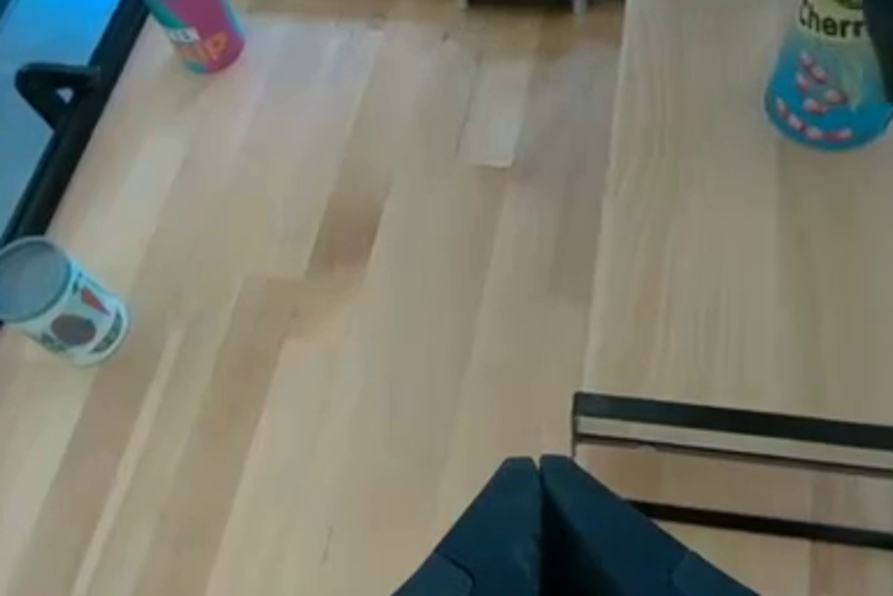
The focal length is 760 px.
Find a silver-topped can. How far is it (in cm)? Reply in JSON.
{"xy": [43, 294], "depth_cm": 51.9}
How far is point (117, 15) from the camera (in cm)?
71.7
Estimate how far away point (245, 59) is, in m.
0.69
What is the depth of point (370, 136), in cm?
64.0
